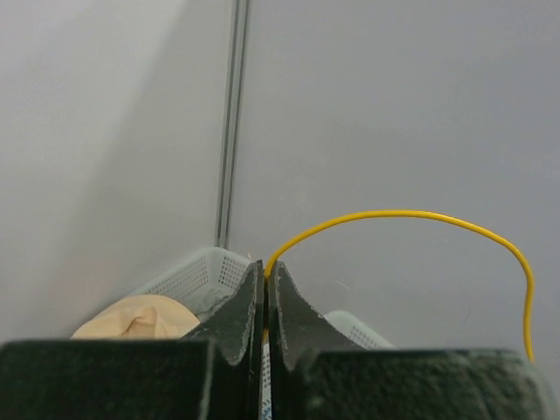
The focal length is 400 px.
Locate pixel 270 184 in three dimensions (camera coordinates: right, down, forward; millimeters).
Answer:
(-22, -61, 943)

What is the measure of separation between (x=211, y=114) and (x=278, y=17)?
0.249m

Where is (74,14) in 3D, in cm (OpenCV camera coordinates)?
(-30.8, -29.4, 58.7)

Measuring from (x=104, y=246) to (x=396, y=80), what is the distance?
25.28 inches

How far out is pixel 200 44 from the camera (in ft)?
2.628

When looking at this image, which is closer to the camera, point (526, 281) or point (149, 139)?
point (526, 281)

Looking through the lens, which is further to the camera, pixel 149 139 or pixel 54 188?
pixel 149 139

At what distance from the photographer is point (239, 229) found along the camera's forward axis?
1.047 metres

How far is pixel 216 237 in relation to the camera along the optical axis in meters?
1.077

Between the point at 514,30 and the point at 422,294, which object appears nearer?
the point at 514,30

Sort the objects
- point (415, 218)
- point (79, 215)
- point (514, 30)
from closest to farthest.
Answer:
point (514, 30), point (79, 215), point (415, 218)

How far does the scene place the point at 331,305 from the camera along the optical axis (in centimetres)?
94.3

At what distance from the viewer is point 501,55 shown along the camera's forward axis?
24.05 inches

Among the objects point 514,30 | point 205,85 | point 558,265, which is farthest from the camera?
point 205,85

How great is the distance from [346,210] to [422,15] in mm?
384

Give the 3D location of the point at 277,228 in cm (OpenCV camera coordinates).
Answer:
(-0.6, 4.6, 97.0)

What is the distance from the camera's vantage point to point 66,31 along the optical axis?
1.926ft

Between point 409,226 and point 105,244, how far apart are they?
0.606 metres

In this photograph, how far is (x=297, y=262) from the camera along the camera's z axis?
0.966 meters

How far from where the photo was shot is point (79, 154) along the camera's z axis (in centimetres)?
67.1

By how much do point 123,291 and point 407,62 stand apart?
2.438 ft

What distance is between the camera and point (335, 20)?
74.1 cm

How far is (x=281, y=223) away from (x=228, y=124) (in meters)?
0.268
